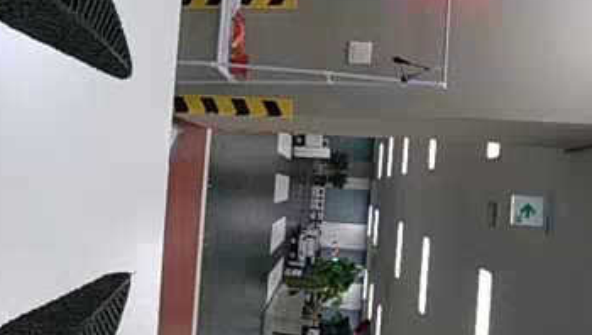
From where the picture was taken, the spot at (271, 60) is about 2.12 m away.
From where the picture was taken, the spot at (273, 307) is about 7.00 m away.
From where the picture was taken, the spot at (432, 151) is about 6.33 m away.
